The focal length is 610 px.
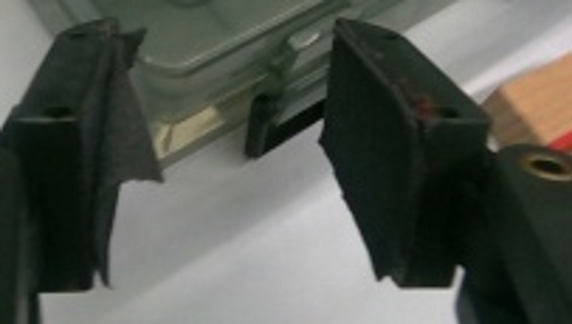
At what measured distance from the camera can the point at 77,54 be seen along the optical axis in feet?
0.300

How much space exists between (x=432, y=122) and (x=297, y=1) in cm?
6.0

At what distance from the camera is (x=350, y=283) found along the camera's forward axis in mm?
158

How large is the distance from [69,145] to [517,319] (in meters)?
0.057

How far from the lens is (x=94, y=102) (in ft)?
0.275

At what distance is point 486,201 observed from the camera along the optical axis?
8.1 cm

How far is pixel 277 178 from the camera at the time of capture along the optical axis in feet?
0.541

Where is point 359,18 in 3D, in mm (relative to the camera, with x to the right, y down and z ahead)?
(17, -35, 149)

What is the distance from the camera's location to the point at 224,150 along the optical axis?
0.164m

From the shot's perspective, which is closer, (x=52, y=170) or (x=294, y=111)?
(x=52, y=170)

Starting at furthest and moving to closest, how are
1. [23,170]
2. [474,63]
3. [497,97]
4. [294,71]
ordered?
1. [474,63]
2. [497,97]
3. [294,71]
4. [23,170]

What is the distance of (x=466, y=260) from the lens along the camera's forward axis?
85 millimetres

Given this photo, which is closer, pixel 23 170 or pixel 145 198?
pixel 23 170

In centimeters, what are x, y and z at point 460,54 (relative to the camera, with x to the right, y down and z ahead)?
(5.5, -3.5, 20.3)

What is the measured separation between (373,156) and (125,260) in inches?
2.97

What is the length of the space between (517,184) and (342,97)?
0.036 m

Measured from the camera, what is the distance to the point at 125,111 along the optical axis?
100 mm

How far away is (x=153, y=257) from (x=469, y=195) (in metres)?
0.085

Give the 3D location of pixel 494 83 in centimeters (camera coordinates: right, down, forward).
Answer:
(6.4, -2.5, 20.0)

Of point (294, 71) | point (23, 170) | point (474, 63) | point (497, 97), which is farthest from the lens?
point (474, 63)

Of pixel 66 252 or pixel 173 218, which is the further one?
pixel 173 218

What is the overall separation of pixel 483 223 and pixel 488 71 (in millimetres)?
132

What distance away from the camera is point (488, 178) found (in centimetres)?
8.1
